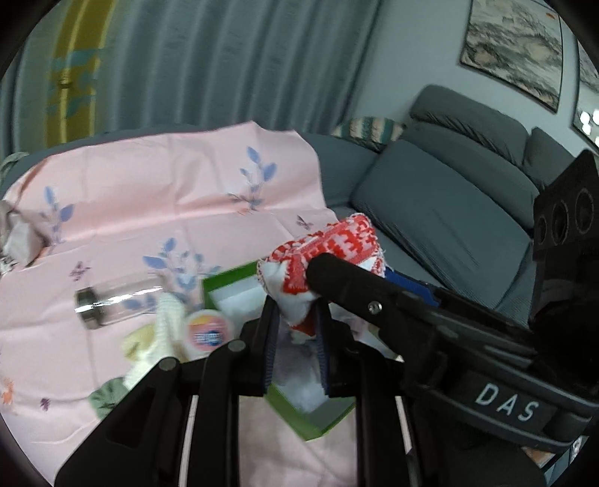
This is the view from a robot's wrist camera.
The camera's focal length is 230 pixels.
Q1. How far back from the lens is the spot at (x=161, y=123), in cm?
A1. 72.0

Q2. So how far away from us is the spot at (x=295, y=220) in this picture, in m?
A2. 0.651

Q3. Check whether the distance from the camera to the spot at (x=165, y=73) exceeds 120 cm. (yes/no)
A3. No

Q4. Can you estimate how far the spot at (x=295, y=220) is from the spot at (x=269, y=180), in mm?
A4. 137

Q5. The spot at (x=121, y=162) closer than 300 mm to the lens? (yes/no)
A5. No

